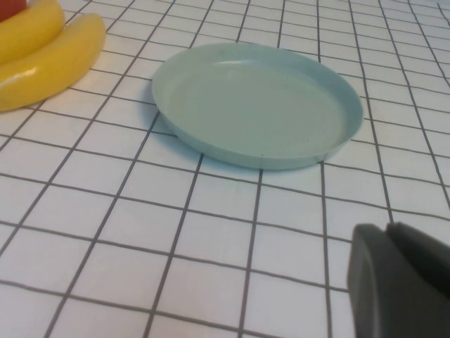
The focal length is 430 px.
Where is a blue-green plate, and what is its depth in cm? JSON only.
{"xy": [256, 102], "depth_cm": 41.1}
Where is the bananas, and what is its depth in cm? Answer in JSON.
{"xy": [49, 60], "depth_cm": 36.9}
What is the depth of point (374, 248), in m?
0.10
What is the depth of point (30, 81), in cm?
35.6
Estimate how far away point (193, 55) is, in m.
0.44
